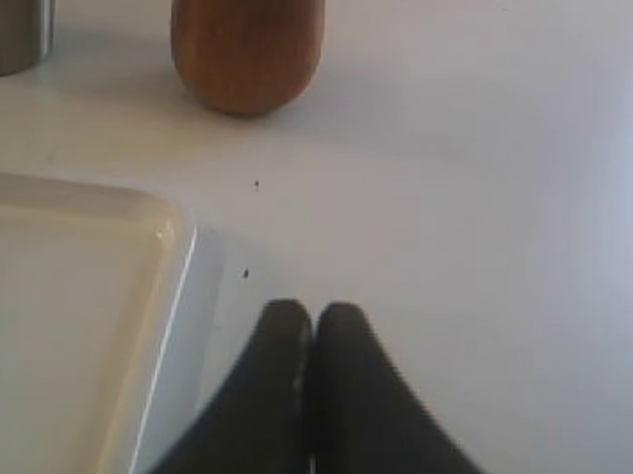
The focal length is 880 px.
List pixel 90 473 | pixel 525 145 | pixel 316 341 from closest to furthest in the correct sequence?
1. pixel 316 341
2. pixel 90 473
3. pixel 525 145

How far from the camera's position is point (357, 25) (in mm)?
531

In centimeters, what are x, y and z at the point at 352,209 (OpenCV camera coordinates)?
(1.6, -1.2, 39.3)

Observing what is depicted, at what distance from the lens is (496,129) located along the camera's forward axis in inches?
18.05

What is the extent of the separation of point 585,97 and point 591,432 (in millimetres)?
237

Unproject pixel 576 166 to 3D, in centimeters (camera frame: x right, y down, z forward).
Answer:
(13.0, -3.5, 44.0)

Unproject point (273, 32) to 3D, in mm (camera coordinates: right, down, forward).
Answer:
(-20, -93, 395)

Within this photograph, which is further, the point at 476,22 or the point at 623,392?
the point at 476,22

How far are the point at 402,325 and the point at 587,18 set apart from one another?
1.072 ft

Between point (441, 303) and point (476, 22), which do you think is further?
point (476, 22)

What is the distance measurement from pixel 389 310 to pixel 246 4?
0.15 m

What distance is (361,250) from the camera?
373mm

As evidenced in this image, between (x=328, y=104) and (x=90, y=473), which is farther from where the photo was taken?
(x=328, y=104)

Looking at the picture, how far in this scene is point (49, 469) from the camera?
0.913 feet

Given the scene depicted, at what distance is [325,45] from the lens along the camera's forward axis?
506 millimetres

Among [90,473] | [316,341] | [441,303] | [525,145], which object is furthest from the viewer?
[525,145]

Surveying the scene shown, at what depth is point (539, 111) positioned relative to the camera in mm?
476

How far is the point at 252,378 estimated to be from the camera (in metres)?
0.10

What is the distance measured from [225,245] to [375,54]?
0.633 ft

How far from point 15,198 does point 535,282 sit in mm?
219

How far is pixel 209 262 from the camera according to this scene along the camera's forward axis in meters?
0.35

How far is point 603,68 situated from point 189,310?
316mm

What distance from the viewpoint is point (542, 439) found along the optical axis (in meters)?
0.31
